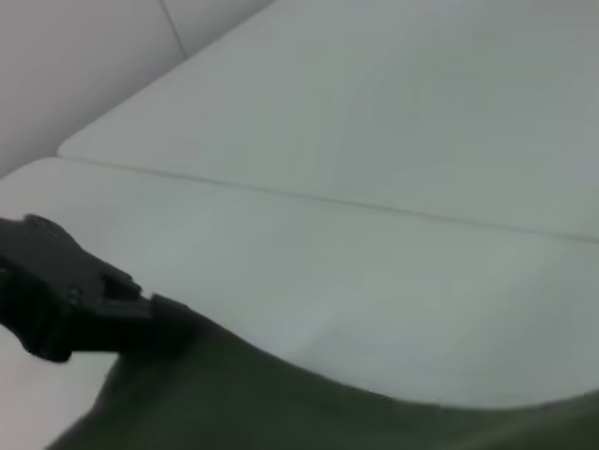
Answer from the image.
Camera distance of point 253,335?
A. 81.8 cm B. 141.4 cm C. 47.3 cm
C
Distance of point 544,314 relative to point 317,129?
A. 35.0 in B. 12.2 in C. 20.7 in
B
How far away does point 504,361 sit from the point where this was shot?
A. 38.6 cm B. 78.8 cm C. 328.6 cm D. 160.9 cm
A
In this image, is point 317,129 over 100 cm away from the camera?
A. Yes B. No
B
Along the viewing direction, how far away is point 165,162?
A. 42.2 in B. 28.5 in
B
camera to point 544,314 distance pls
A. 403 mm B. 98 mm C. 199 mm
A
